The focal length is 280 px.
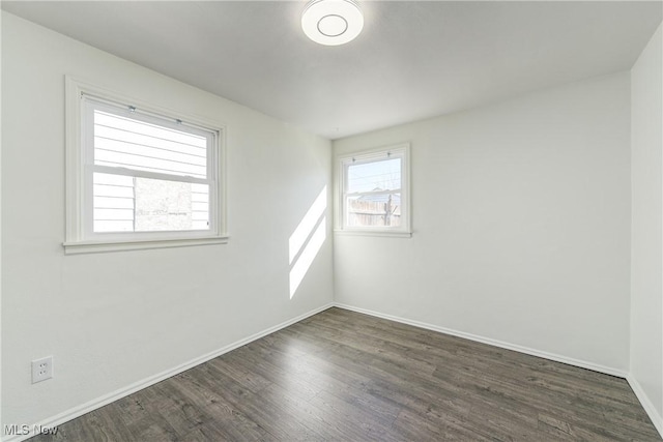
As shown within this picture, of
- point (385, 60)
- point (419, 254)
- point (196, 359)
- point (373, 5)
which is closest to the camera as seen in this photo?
point (373, 5)

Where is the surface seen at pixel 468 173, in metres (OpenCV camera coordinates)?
(1.46, -0.51, 2.95)

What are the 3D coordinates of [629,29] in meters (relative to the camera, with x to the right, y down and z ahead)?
(1.85, -1.19, 1.72)

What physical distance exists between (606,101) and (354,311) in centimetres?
333

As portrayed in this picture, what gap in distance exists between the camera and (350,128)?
3570 millimetres

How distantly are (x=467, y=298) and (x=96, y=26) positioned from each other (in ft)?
12.3

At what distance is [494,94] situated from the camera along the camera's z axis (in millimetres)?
2602

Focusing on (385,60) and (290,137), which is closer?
(385,60)

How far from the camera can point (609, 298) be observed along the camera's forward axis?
226 centimetres

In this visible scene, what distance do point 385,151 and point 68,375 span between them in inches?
139

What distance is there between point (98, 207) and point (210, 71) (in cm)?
131

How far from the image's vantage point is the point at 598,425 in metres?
1.71

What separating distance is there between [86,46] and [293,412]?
2825 millimetres

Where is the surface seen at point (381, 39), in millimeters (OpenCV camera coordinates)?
(330, -1192, 1819)

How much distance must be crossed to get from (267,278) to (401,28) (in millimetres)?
2583

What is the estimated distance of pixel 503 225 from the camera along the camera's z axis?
2744 mm

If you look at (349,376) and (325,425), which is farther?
(349,376)

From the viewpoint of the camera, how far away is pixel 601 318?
229 cm

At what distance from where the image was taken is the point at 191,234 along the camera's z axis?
248 centimetres

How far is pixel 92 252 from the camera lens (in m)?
1.89

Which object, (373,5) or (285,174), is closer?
(373,5)

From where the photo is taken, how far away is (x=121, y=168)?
205 cm

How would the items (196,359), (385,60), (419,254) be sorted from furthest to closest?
(419,254)
(196,359)
(385,60)
